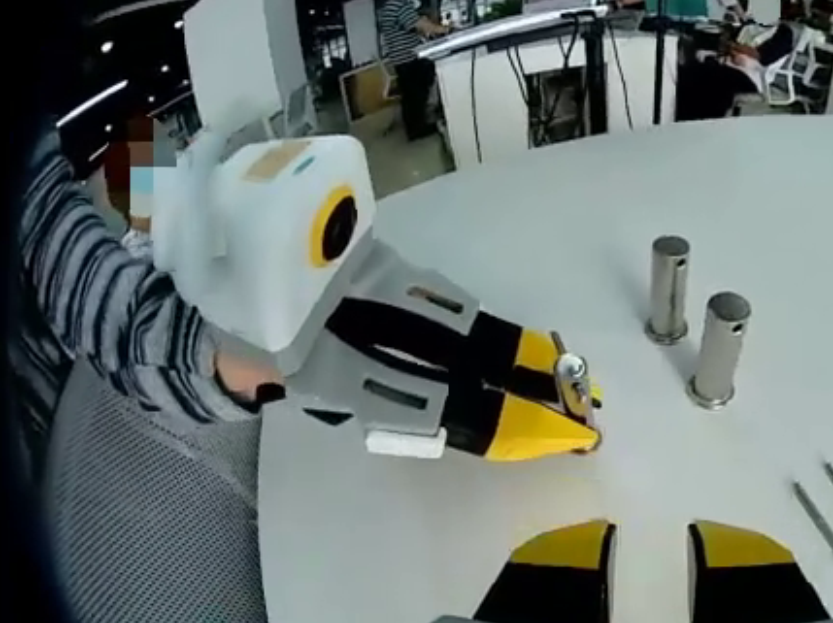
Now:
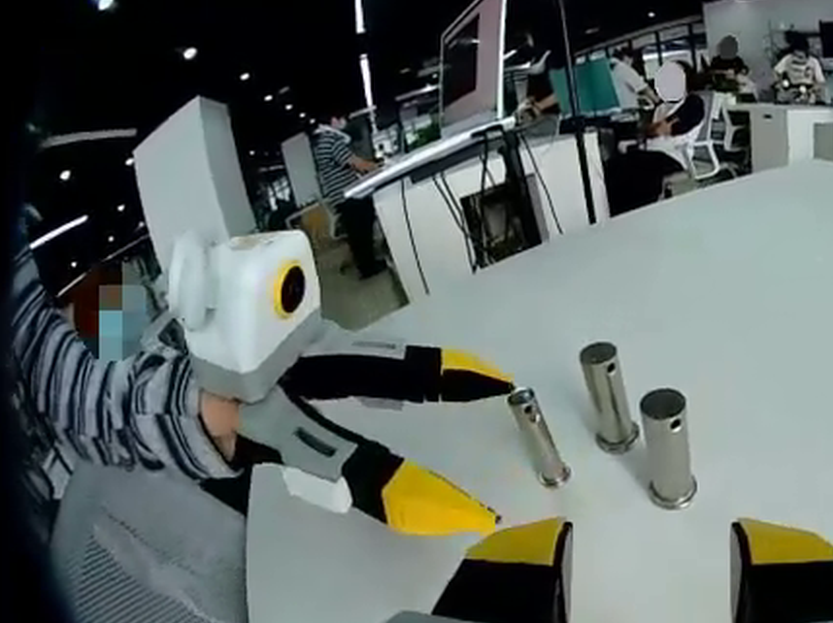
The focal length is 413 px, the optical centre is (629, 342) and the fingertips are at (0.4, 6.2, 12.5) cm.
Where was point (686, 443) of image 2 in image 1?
[738, 348]
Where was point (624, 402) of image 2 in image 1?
[682, 298]
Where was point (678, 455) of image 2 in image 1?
[728, 358]
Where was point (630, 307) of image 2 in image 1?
[693, 209]
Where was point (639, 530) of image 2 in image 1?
[673, 427]
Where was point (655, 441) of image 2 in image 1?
[711, 340]
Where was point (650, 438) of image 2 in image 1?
[707, 337]
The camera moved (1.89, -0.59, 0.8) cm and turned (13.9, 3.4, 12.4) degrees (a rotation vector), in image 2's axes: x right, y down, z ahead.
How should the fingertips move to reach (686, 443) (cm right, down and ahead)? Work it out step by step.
Same point in image 1: (738, 348)
Lens distortion: small
Corrected for the turn = (738, 348) rotated by (-13.9, -3.4, -12.4) degrees = (724, 427)
Shift in x = 724 - 686 = 38 px
Pixels from centre = 724 - 629 = 95 px
Depth = (focal length * move right - pixels from centre * move ahead) / shift = (413 * 1.89 - 95 * 0.8) / 38 = (780.57 - 76) / 38 = 704.57 / 38 = 18.5 cm
Right of the camera ≈ 2.7 cm
Down from the camera ≈ 4.7 cm
Offset = (right, down, depth) - fingertips = (2.7, 4.7, 18.5) - (0.4, 6.2, 12.5) = (2.3, -1.5, 6.0) cm
Between the fingers? no
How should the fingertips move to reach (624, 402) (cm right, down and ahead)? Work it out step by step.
Same point in image 1: (682, 298)
Lens distortion: small
Corrected for the turn = (682, 298) rotated by (-13.9, -3.4, -12.4) degrees = (658, 390)
Shift in x = 658 - 624 = 34 px
Pixels from centre = 658 - 629 = 29 px
Depth = (focal length * move right - pixels from centre * move ahead) / shift = (413 * 1.89 - 29 * 0.8) / 34 = (780.57 - 23.2) / 34 = 757.37 / 34 = 22.3 cm
Right of the camera = (x - centre x) * depth / focal length = (624 - 629) * 22.3 / 413 = -0.3 cm
Down from the camera = (y - centre y) * depth / focal length = (402 - 342) * 22.3 / 413 = 3.2 cm
Offset = (right, down, depth) - fingertips = (-0.3, 3.2, 22.3) - (0.4, 6.2, 12.5) = (-0.7, -3.0, 9.8) cm
Between the fingers? no
